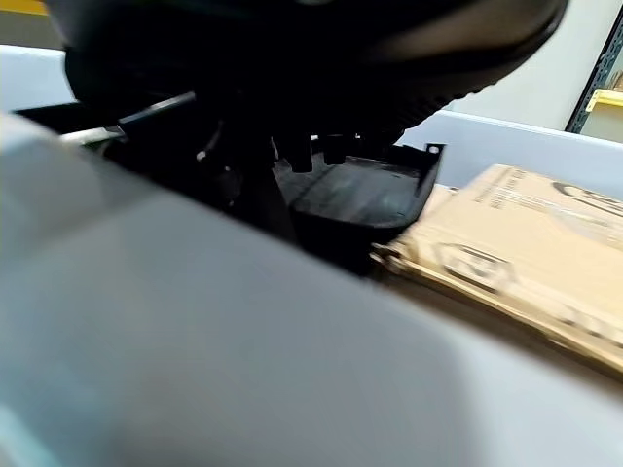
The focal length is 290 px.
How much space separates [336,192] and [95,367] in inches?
4.82

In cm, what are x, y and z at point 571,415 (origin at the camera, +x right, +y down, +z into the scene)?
(5.5, 3.7, 6.1)

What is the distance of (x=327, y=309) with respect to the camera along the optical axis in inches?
2.14

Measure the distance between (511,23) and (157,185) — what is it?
0.067m

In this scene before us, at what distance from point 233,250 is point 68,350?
29 mm

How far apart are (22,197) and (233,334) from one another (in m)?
0.054

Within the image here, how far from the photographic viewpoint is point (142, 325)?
0.155 feet

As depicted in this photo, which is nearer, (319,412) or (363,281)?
(319,412)

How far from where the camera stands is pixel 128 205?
6.0 cm

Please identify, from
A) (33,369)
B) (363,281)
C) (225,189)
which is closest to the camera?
(33,369)

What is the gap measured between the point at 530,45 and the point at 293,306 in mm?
53

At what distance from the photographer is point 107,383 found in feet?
0.140

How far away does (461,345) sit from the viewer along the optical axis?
61mm

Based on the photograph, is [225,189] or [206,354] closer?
[206,354]

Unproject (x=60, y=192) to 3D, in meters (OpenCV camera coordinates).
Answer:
(-0.052, -0.011, 0.061)

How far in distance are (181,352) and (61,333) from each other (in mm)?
19

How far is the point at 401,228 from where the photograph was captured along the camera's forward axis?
10.4 cm

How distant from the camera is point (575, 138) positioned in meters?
0.283

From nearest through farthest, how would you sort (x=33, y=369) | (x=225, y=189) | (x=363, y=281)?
1. (x=33, y=369)
2. (x=225, y=189)
3. (x=363, y=281)

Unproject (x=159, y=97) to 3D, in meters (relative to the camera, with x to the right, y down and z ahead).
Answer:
(-0.028, -0.027, 0.055)

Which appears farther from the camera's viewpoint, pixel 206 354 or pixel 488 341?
pixel 488 341

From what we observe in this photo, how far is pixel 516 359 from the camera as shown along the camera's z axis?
0.228 feet

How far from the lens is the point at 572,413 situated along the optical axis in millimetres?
63
